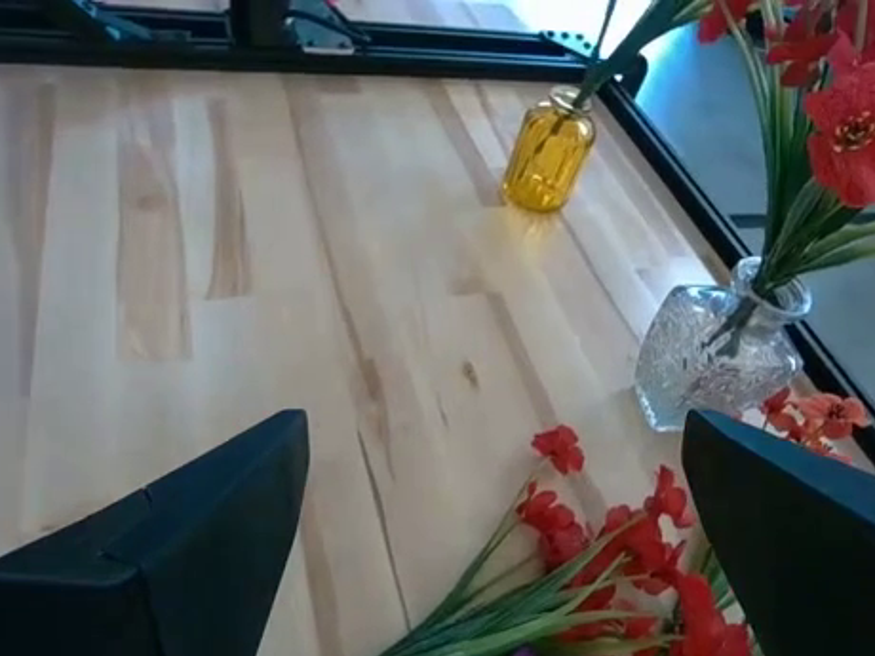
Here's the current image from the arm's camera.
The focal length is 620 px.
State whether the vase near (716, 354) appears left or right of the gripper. right
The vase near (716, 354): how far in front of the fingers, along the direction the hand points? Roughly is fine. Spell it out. nine inches
